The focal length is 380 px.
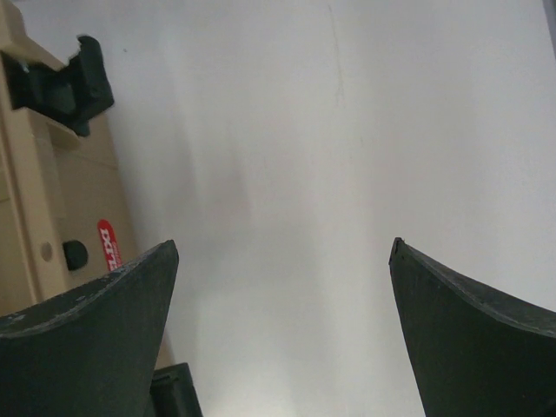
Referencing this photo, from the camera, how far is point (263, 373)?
392 mm

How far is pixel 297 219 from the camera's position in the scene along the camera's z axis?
15.81 inches

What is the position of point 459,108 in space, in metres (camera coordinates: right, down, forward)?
(0.191, -0.106, 0.389)

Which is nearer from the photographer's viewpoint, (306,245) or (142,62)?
(306,245)

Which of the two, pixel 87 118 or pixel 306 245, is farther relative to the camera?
pixel 306 245

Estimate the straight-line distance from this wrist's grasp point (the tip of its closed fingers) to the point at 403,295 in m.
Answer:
0.048

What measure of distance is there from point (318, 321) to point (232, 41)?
0.327 meters

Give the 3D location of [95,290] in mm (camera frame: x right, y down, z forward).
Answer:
(-47, 21, 97)

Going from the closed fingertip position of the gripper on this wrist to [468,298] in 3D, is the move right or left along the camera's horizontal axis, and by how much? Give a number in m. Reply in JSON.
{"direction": "right", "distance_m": 0.044}

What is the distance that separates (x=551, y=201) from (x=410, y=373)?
22.4 cm

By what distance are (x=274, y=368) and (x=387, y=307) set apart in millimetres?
134

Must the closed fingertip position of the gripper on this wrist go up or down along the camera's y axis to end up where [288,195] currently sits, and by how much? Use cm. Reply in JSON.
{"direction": "up", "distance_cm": 3.1}

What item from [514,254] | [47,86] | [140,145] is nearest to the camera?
[47,86]

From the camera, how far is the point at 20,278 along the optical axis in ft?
1.431

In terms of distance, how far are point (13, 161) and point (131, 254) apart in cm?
16.2

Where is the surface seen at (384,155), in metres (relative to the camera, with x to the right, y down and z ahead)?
(0.113, -0.057, 0.395)

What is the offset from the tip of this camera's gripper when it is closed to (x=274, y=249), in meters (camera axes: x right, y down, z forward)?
(-0.006, 0.027, 0.253)

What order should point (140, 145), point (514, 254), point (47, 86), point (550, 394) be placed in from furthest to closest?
point (140, 145) > point (514, 254) > point (47, 86) > point (550, 394)

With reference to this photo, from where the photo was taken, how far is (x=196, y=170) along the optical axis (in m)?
0.422

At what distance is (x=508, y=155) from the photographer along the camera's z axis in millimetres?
378

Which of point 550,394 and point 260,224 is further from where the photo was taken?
point 260,224

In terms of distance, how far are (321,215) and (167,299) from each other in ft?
0.908

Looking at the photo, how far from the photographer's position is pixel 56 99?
30.0 centimetres

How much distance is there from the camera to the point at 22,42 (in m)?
0.282

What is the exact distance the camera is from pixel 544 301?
360mm

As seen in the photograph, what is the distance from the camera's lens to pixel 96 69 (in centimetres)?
28.3

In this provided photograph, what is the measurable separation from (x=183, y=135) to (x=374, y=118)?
0.214 meters
